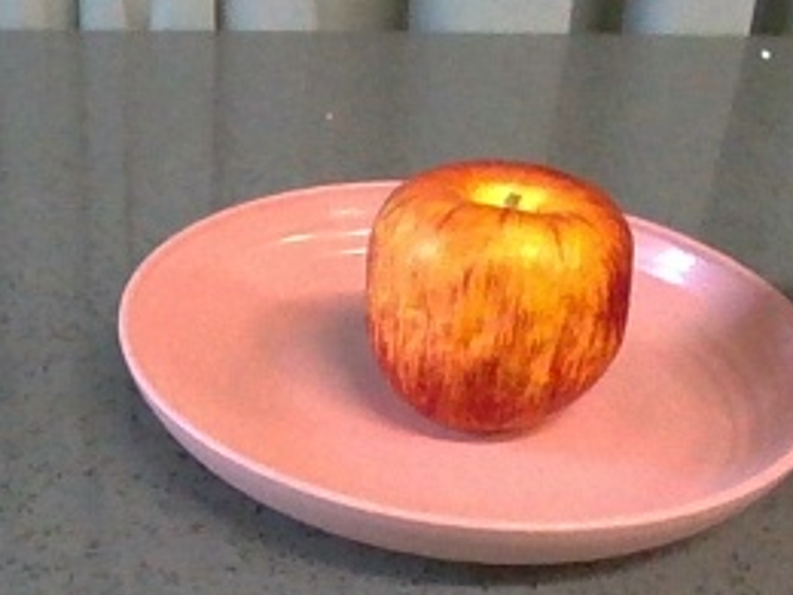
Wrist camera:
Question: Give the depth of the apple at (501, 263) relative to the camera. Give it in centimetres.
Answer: ~29.2 cm

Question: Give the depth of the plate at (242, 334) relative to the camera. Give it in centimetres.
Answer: ~37.2 cm

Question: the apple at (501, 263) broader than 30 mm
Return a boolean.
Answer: true

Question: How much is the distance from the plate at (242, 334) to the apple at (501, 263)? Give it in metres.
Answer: ~0.102 m

